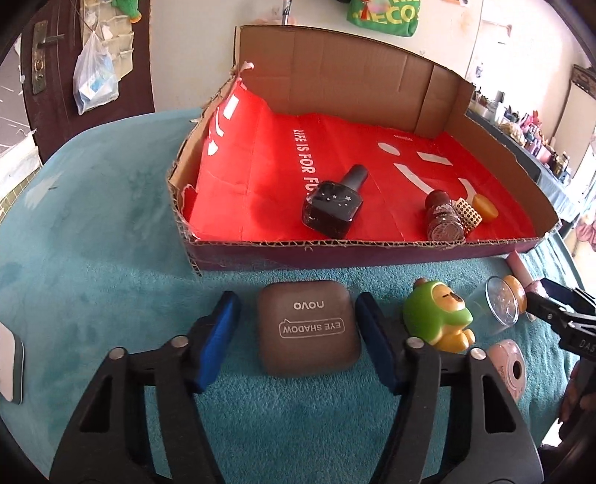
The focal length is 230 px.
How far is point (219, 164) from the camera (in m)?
0.150
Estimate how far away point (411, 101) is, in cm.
28.1
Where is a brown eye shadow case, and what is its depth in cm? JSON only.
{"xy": [309, 330], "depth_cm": 9.7}
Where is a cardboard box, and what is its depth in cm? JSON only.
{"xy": [373, 244], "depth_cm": 10.3}
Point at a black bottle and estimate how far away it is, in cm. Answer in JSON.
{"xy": [332, 209], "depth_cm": 14.4}
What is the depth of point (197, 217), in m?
0.103
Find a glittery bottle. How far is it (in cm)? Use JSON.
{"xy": [445, 220], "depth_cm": 14.6}
